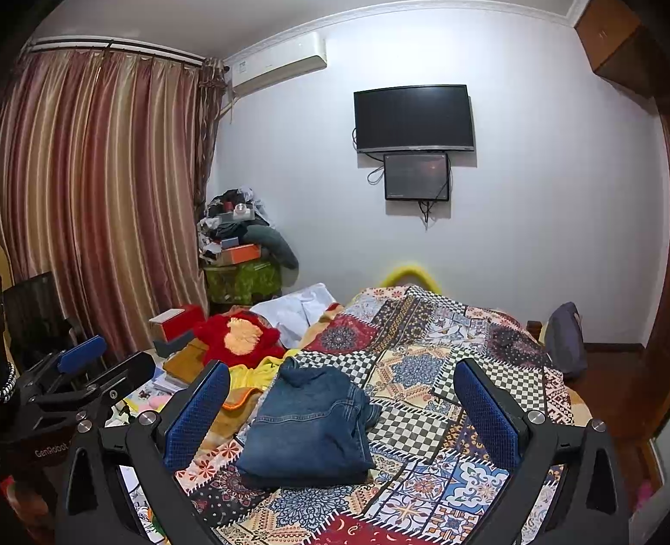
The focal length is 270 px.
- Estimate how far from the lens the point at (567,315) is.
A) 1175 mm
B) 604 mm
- A)
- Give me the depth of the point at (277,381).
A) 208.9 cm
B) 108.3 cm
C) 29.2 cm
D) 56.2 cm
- D)
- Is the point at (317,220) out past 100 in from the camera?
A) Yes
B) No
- B)
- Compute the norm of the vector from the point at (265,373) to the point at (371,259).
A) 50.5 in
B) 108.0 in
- A)
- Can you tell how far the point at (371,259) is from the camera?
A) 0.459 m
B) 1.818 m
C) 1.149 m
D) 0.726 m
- B)
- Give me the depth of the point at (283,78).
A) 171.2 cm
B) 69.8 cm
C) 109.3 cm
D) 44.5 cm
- A)
